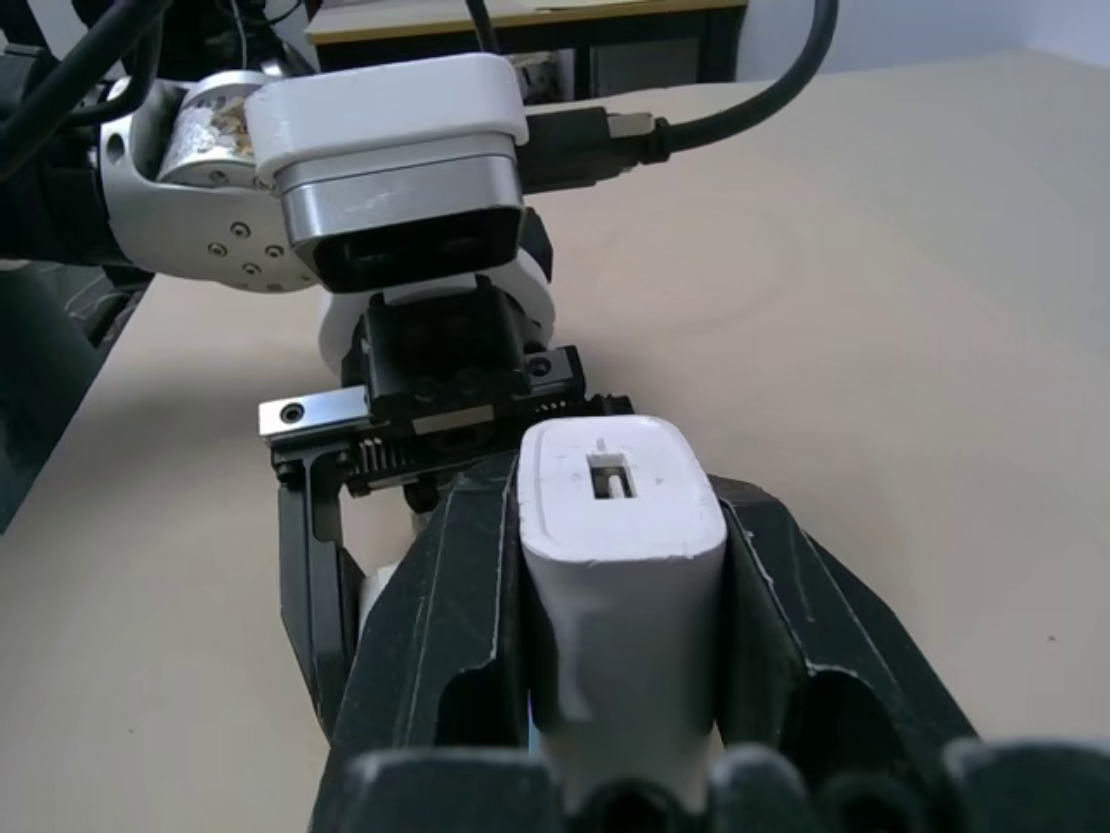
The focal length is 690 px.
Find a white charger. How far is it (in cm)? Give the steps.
Pixel: (621, 521)
Edges: (540, 615), (717, 612)
Apparent size = √((717 - 540)² + (615 - 612)²) = 177 px
True size ≈ 1.8 cm
Distance = focal length × true size / apparent size = 690 × 1.8 / 177 = 7.0 cm
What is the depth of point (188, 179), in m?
0.203
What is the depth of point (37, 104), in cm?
11.2
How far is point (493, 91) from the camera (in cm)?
10.8
